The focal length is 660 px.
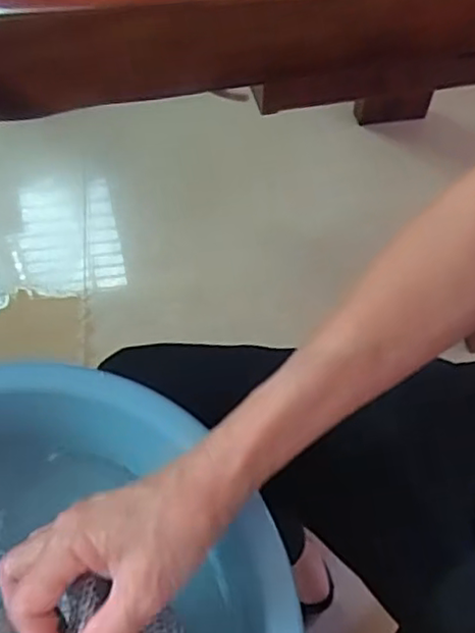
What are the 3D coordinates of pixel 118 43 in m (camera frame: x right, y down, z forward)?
(-0.066, -0.153, 0.353)

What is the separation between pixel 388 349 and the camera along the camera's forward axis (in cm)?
34.5

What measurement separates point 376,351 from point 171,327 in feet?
2.832

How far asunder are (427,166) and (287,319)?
1.550ft

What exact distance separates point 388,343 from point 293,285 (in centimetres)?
97.1

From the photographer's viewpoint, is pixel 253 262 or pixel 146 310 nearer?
pixel 146 310

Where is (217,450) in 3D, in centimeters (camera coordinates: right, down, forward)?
(-1.0, 6.6, 33.8)

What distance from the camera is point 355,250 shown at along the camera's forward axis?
53.74 inches

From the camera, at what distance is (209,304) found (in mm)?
1222

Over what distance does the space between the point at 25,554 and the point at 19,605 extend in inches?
1.33

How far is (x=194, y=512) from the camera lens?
1.045ft

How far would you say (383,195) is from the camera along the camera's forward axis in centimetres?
140.7

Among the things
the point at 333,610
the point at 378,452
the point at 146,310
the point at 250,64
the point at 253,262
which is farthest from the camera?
the point at 253,262

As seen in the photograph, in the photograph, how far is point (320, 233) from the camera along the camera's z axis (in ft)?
4.457

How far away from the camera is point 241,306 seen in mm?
1261

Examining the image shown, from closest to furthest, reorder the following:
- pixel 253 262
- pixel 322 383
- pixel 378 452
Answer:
1. pixel 322 383
2. pixel 378 452
3. pixel 253 262

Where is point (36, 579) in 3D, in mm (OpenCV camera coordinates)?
(-93, 120, 321)

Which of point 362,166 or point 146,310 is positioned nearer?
point 146,310

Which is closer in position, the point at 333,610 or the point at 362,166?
the point at 333,610

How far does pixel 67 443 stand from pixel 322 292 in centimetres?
91.7

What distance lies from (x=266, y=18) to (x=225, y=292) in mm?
915

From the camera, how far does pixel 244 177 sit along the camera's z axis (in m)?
1.343

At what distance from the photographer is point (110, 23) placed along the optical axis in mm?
350
